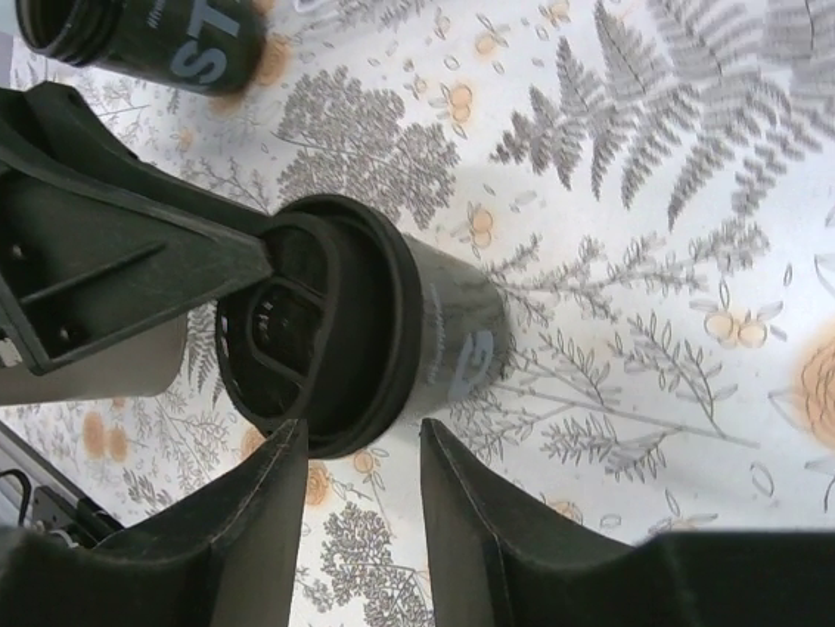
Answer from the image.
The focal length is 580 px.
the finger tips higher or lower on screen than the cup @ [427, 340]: lower
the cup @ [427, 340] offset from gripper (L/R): 2 centimetres to the right
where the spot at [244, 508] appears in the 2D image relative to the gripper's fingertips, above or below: below
